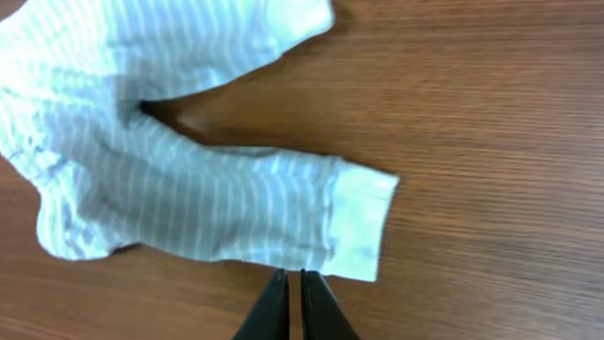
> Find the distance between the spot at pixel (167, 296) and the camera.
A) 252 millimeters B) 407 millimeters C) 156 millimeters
A
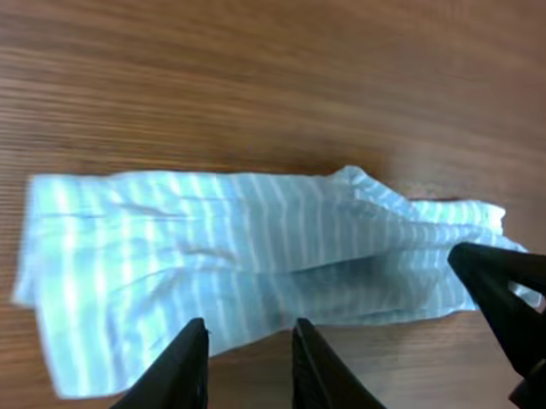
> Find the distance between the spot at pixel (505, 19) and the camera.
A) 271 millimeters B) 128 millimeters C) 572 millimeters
A
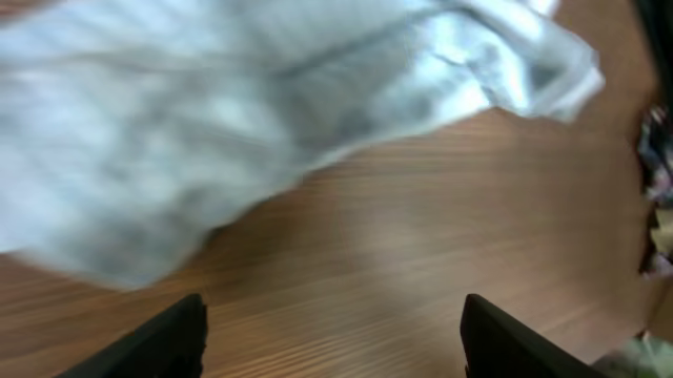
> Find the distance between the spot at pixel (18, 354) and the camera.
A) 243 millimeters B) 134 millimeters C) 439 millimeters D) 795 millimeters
B
